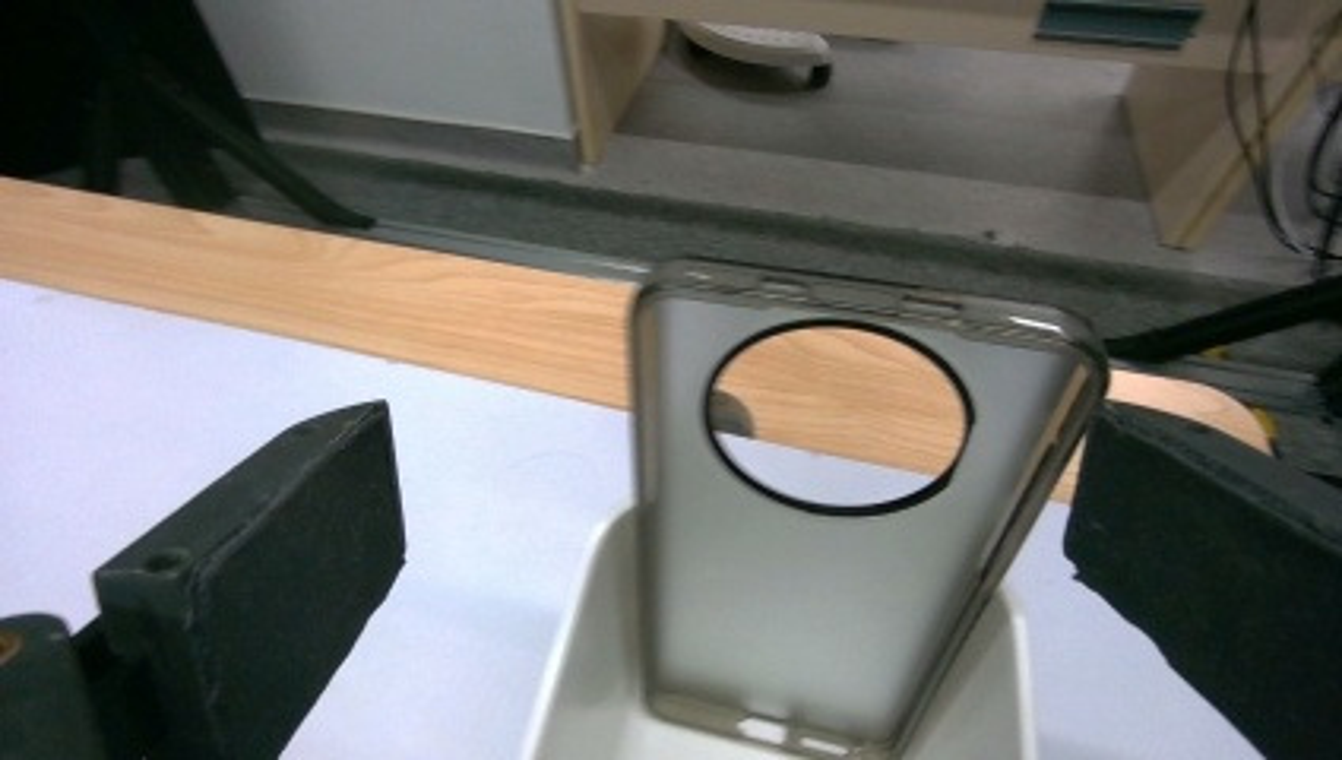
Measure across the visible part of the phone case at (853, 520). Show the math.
Real size: about 8.0 cm
Edge pixels: (639, 492), (1019, 543)
Size in pixels = sqrt((1019 - 639)^2 + (543 - 492)^2) = 383 px
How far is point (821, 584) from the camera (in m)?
0.166
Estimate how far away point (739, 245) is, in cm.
134.6
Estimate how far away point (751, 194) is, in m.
1.441
